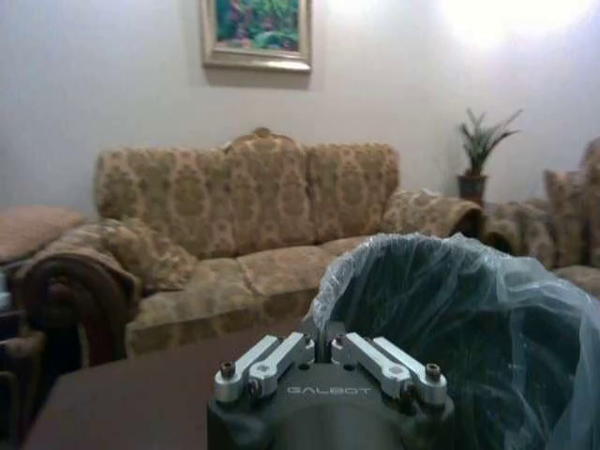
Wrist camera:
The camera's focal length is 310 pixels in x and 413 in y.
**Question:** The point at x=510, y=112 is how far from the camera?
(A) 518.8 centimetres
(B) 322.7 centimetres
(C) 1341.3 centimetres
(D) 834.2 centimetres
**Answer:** (B) 322.7 centimetres

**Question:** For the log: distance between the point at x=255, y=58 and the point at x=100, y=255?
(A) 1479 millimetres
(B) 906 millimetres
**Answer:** (A) 1479 millimetres

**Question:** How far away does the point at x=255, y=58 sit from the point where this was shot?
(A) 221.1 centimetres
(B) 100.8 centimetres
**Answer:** (A) 221.1 centimetres

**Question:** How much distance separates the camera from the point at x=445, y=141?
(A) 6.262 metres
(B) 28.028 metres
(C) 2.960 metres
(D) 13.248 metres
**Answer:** (C) 2.960 metres

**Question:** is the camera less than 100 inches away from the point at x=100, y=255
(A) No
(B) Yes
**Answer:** (B) Yes

